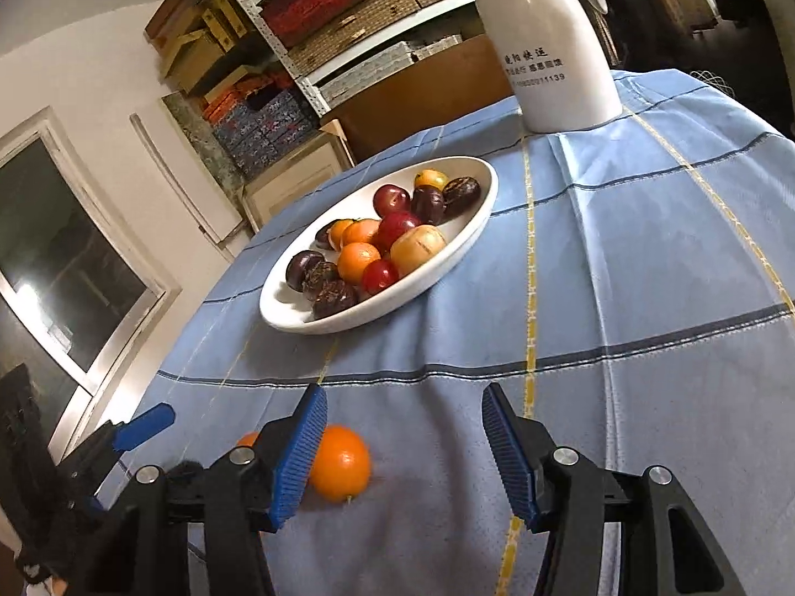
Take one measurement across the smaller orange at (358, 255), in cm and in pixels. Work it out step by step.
True size ≈ 3.4 cm
Opposite edges: (341, 277), (368, 244)
Size in pixels = √((368 − 341)² + (277 − 244)²) = 43 px
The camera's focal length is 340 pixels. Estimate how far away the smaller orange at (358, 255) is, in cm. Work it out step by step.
Distance from the camera = focal length × true size ÷ size in pixels = 340 × 3.4 ÷ 43 = 26.9 cm
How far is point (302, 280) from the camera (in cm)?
31.1
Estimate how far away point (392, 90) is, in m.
1.067
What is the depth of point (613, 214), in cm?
20.8
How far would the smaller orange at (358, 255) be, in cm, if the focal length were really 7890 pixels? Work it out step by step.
Distance from the camera = focal length × true size ÷ size in pixels = 7890 × 3.4 ÷ 43 = 623.9 cm
